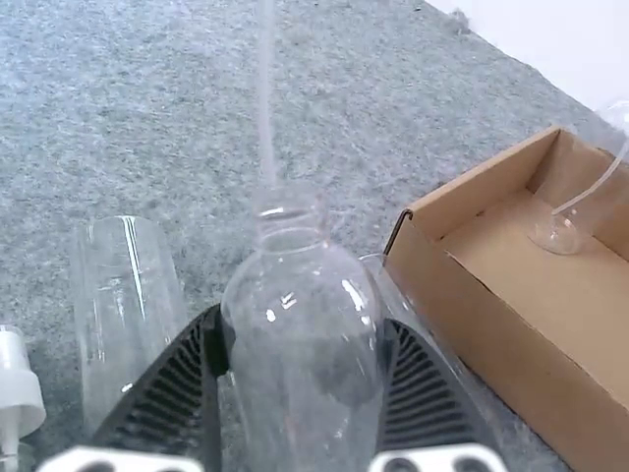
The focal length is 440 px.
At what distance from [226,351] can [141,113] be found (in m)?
0.230

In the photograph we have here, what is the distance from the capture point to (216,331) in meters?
0.118

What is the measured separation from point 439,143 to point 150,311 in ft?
0.785

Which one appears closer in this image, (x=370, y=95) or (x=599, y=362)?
(x=599, y=362)

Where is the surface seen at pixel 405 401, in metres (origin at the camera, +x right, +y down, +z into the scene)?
(0.017, 0.034, 0.092)

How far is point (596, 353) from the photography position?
0.238 m

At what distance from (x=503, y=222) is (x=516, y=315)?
0.112 m

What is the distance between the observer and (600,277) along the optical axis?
27.3cm

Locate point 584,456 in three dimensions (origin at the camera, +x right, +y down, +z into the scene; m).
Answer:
(0.116, 0.098, 0.197)

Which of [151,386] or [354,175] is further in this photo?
[354,175]

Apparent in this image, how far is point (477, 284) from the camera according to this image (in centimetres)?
20.3

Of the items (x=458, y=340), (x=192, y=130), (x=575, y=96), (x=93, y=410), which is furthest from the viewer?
(x=575, y=96)

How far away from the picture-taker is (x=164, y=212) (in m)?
0.248

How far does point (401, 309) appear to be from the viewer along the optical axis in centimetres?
23.7

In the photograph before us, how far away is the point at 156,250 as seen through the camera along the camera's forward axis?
231mm

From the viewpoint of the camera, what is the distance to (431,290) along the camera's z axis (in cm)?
22.9

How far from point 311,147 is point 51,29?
0.224 metres
